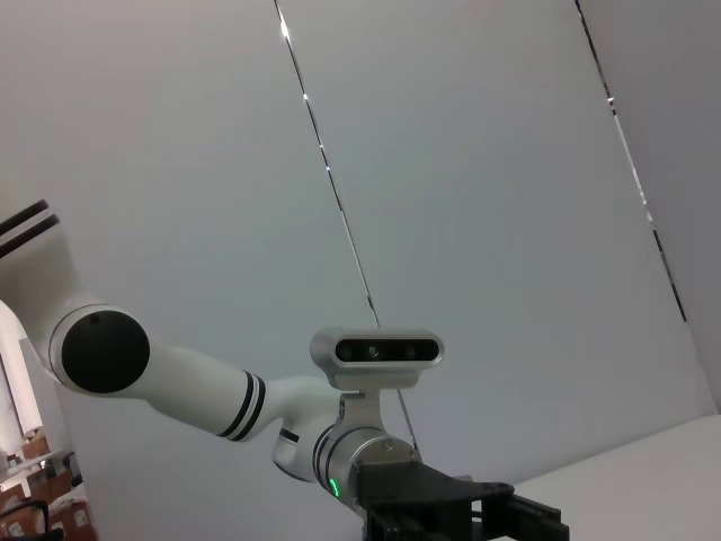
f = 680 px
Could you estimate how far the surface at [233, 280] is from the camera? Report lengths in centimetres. 88.2 centimetres
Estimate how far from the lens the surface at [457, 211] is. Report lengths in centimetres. 92.3 centimetres
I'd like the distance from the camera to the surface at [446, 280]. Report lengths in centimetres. 91.8 centimetres
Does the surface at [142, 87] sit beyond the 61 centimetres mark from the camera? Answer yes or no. yes
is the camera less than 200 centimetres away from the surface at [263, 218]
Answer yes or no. yes
